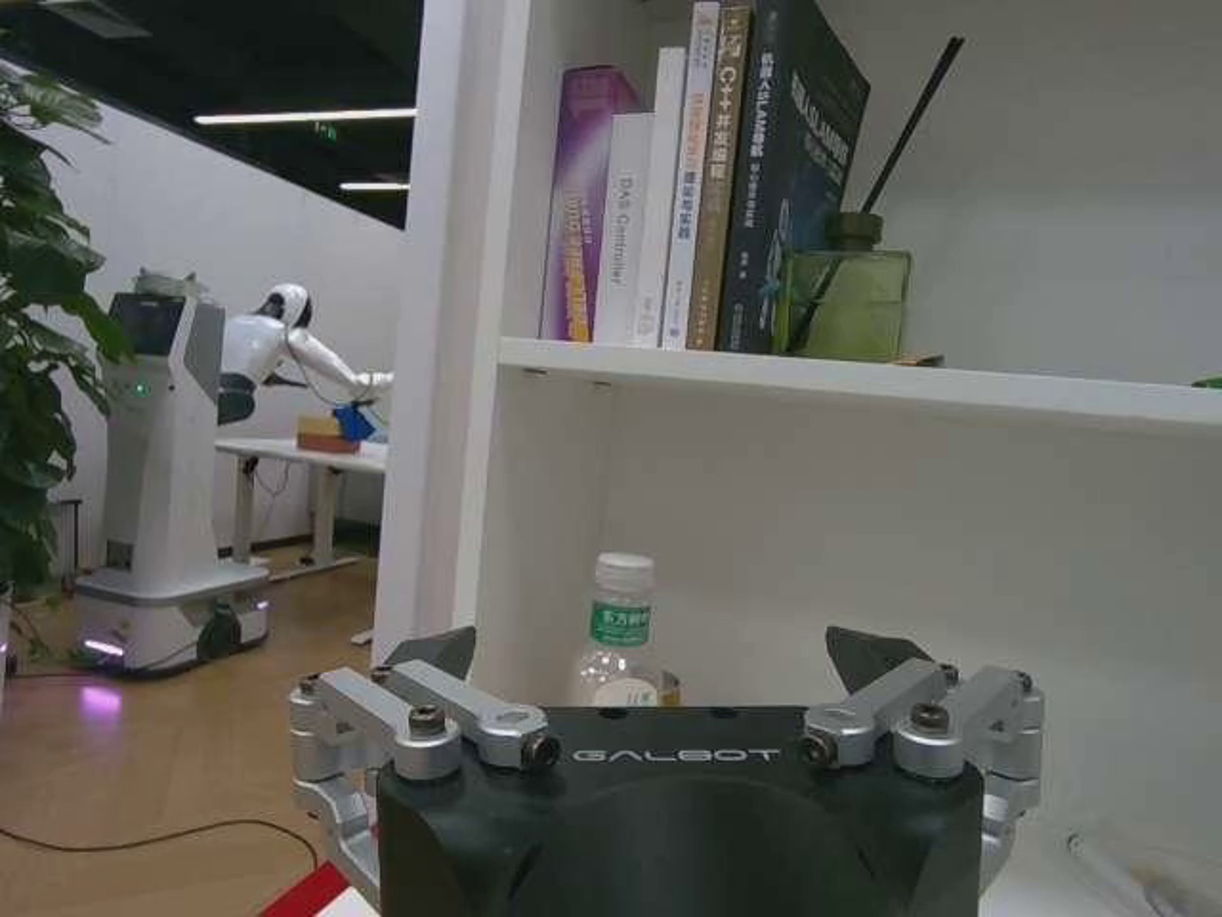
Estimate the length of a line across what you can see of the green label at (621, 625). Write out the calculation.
True size ≈ 3.8 cm
Opposite edges: (590, 622), (647, 628)
Size in the image = sqrt((647 - 590)^2 + (628 - 622)^2) = 57 px
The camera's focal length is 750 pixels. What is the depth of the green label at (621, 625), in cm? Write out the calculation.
Distance = focal length * true size / size in the image = 750 * 3.8 / 57 = 50.0 cm
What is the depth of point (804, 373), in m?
0.438
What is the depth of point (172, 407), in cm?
241.2
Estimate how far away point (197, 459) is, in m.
2.544
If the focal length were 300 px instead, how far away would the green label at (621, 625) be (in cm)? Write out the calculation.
Distance = focal length * true size / size in the image = 300 * 3.8 / 57 = 20.0 cm
